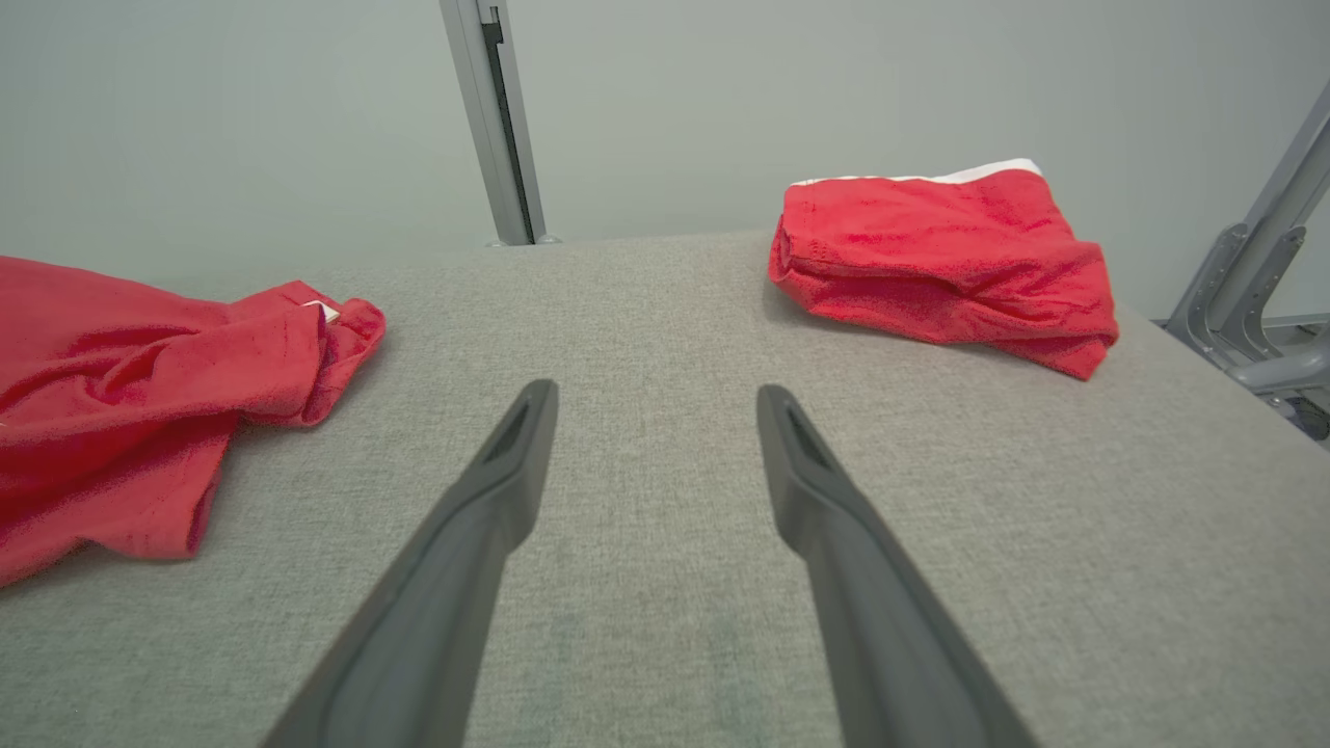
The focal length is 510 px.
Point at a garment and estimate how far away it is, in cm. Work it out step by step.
Location: (943, 258)
Edges: (785, 204), (1108, 282)
Apparent size = sqrt((1108 - 785)^2 + (282 - 204)^2) = 332 px
Actual size: about 16.1 cm
Depth = focal length * actual size / apparent size = 510 * 16.1 / 332 = 24.7 cm
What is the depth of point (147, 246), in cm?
64.2
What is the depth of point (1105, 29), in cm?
52.5
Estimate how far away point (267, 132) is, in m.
0.565
